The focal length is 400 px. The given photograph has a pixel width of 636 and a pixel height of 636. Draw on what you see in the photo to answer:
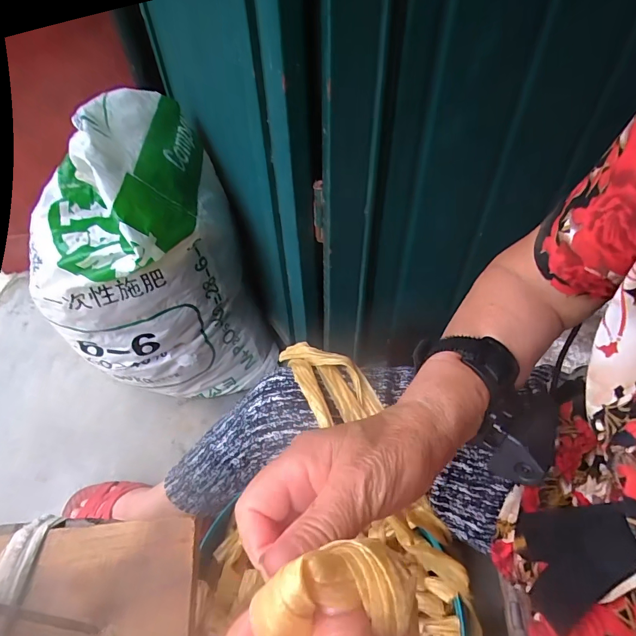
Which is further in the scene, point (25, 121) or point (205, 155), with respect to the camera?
point (25, 121)

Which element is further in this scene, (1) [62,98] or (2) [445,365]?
(1) [62,98]

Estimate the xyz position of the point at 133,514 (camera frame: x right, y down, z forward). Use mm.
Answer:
(-264, 281, 568)

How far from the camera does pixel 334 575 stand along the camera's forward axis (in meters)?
0.137

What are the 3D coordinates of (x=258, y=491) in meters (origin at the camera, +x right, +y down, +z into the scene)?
(-0.028, 0.083, 0.189)

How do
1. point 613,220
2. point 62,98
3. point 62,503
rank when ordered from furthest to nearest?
point 62,98 > point 62,503 > point 613,220

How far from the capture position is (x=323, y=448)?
0.649 feet

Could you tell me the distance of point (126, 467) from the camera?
2.396 feet

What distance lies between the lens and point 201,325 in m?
0.696

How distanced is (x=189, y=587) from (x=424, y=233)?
0.547 metres

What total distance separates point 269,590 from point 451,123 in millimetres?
487

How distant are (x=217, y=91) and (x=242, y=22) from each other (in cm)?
16.7

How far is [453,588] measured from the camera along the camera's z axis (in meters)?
0.356

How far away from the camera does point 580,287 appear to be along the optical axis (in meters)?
0.275

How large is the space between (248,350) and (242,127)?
418mm

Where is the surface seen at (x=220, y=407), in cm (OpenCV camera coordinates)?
(-19.7, 18.0, 80.0)

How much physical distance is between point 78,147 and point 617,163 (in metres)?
0.564

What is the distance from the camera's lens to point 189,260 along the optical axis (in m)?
0.611

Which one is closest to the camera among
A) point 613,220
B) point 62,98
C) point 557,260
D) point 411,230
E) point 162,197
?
point 613,220

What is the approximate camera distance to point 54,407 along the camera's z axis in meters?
0.815

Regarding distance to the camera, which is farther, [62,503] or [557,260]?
[62,503]

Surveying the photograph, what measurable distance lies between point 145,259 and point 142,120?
0.253m

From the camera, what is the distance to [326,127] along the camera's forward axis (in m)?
0.430
